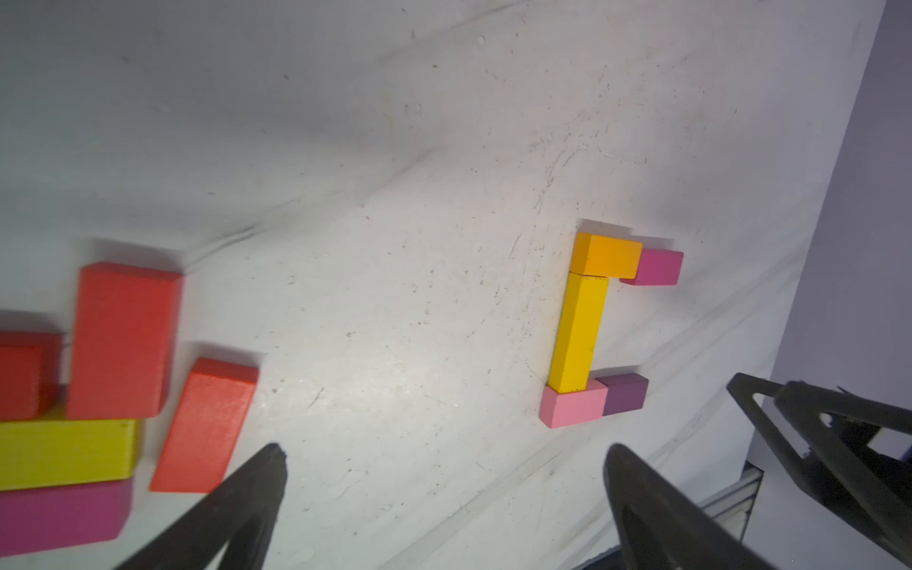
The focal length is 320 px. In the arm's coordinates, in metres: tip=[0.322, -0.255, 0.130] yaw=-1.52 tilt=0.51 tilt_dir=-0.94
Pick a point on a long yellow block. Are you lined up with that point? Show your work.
Long yellow block: pixel (587, 289)
Where the gripper would land: (370, 335)
Offset right in the picture: about 0.162 m
Offset up in the picture: about 0.013 m
Picture right, in the arm's axes = (cos(yaw), sin(yaw)) = (cos(-1.52), sin(-1.52)) = (0.051, -0.999)
Picture up, in the arm's axes = (-sin(yaw), cos(yaw)) = (0.999, 0.051)
Move = offset right * picture right + offset up * picture up = 0.162 * (0.051, -0.999) + 0.013 * (0.999, 0.051) = (0.021, -0.161) m
Goal = tip + move = (0.322, -0.255) + (0.021, -0.161) = (0.343, -0.416) m
Distance to move = sqrt(0.021^2 + (-0.161)^2) = 0.162 m
Lined up (within 0.02 m)? 0.162 >= 0.02, so no
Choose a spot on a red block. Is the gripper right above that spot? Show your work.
Red block: pixel (128, 303)
Where the gripper would land: (370, 335)
Offset right in the picture: about -0.100 m
Offset up in the picture: about 0.034 m
Picture right, in the arm's axes = (cos(yaw), sin(yaw)) = (cos(-1.52), sin(-1.52)) = (0.051, -0.999)
Picture up, in the arm's axes = (-sin(yaw), cos(yaw)) = (0.999, 0.051)
Move = offset right * picture right + offset up * picture up = -0.100 * (0.051, -0.999) + 0.034 * (0.999, 0.051) = (0.029, 0.102) m
Goal = tip + move = (0.322, -0.255) + (0.029, 0.102) = (0.351, -0.153) m
Distance to move = sqrt(0.029^2 + 0.102^2) = 0.106 m
Lined up (within 0.02 m)? 0.106 >= 0.02, so no
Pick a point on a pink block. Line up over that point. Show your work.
Pink block: pixel (568, 408)
Where the gripper would land: (370, 335)
Offset right in the picture: about 0.155 m
Offset up in the picture: about -0.081 m
Picture right, in the arm's axes = (cos(yaw), sin(yaw)) = (cos(-1.52), sin(-1.52)) = (0.051, -0.999)
Picture up, in the arm's axes = (-sin(yaw), cos(yaw)) = (0.999, 0.051)
Move = offset right * picture right + offset up * picture up = 0.155 * (0.051, -0.999) + (-0.081) * (0.999, 0.051) = (-0.073, -0.159) m
Goal = tip + move = (0.322, -0.255) + (-0.073, -0.159) = (0.249, -0.414) m
Distance to move = sqrt((-0.073)^2 + (-0.159)^2) = 0.175 m
Lined up to begin with (within 0.02 m)? 0.175 >= 0.02, so no
